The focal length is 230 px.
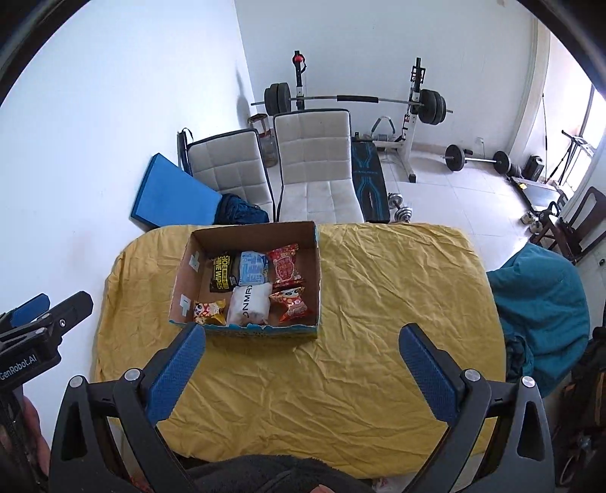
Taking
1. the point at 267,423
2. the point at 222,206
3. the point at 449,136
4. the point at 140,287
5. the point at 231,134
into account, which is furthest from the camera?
the point at 449,136

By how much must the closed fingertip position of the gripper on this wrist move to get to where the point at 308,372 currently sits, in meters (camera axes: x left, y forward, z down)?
(-0.016, 0.334, 0.214)

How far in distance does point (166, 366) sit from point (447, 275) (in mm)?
658

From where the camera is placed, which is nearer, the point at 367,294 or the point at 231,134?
the point at 367,294

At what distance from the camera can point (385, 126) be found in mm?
1917

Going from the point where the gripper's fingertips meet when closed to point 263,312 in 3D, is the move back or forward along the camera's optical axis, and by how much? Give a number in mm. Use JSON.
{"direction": "forward", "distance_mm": 361}

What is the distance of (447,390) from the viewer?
0.06m

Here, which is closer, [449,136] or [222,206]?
[222,206]

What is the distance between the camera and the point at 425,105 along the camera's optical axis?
1.41 metres

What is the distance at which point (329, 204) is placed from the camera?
3.860 ft

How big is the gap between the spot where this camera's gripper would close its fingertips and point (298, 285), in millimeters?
435

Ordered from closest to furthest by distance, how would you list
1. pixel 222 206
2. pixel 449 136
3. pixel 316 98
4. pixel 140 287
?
pixel 140 287, pixel 222 206, pixel 316 98, pixel 449 136

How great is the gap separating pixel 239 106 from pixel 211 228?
1.60 meters

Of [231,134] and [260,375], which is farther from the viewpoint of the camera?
[231,134]

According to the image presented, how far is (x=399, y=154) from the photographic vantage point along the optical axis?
2.11m

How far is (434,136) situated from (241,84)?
2013 millimetres

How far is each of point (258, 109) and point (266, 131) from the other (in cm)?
31.4

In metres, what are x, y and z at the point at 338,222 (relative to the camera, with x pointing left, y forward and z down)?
(-0.181, 1.098, -0.168)

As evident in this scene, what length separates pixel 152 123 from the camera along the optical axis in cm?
71.6

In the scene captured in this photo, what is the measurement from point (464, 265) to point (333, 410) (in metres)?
0.52

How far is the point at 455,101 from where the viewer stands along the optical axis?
60.81 inches

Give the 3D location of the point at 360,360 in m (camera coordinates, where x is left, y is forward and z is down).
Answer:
(-0.133, 0.468, 0.229)

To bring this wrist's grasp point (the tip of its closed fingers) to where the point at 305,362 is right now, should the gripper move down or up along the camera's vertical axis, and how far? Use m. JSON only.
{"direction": "down", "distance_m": 0.195}

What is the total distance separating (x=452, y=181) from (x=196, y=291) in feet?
7.73

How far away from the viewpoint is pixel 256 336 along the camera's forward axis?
1.641 ft

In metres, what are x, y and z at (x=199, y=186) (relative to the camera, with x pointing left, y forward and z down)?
(0.474, 0.985, -0.334)

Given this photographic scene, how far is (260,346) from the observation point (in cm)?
50.7
